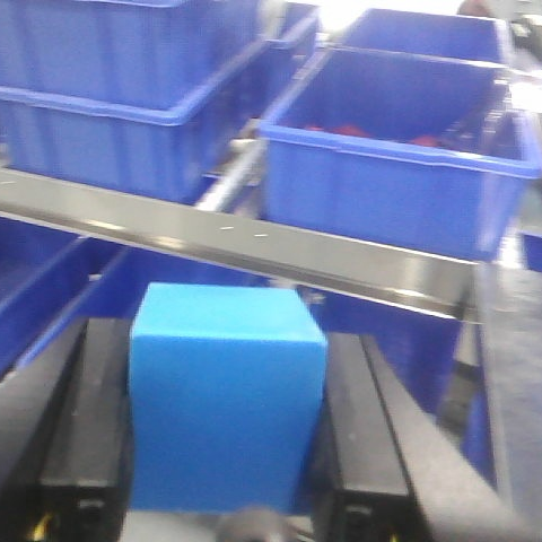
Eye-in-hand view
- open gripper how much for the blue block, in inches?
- 1.3 in
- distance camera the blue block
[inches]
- 3.9 in
